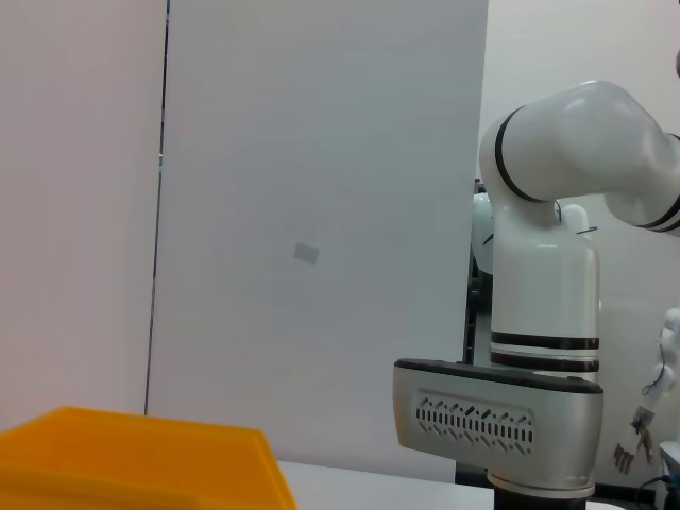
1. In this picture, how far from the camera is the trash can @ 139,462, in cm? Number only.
55.4
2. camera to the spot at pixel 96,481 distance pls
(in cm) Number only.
42.2
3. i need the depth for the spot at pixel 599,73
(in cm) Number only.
269.6
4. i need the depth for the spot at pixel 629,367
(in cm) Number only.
279.3
